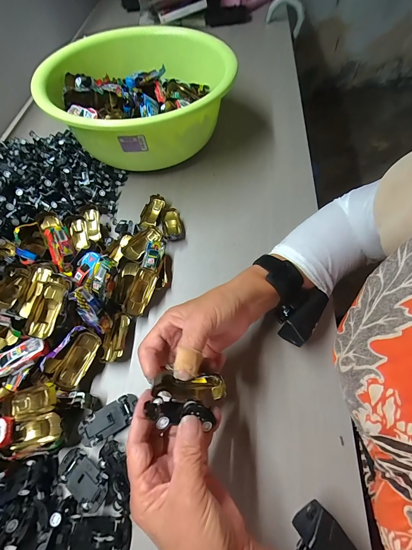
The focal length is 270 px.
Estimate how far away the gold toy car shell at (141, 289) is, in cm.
35.4
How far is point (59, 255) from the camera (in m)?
0.34
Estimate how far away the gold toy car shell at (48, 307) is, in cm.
31.2
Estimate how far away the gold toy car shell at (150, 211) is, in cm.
43.9
